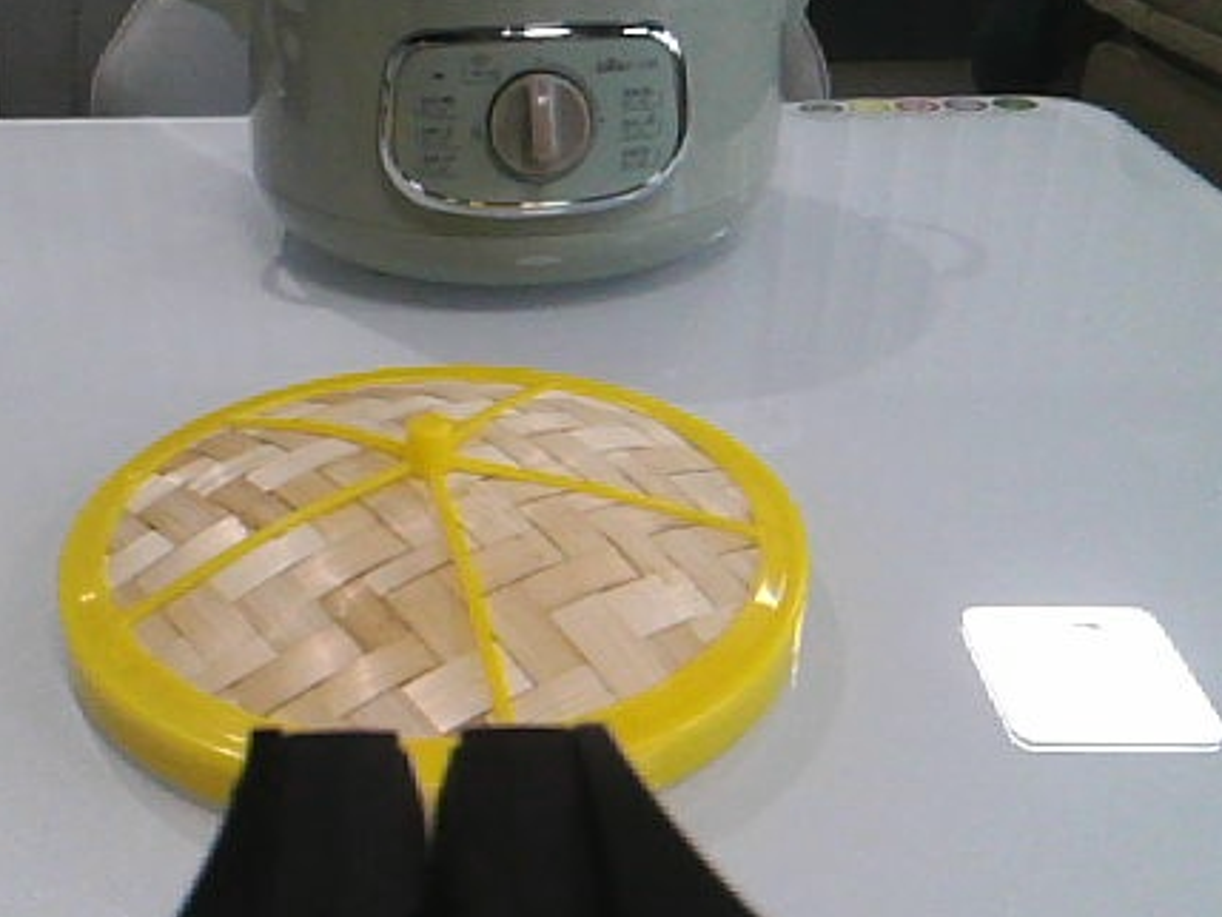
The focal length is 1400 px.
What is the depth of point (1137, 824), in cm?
33.8
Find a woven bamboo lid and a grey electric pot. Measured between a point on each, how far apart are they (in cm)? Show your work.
Woven bamboo lid: at (442, 568), depth ≈ 37.8 cm
Grey electric pot: at (517, 46), depth ≈ 53.5 cm
Gap in the image plane ≈ 18.9 cm
Depth gap = 53.5 − 37.8 = 15.7 cm
Total distance = √(gap in the image plane² + depth gap²) = √(18.9² + 15.7²) = 24.6 cm
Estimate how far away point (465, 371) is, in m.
0.515
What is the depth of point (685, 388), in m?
0.541
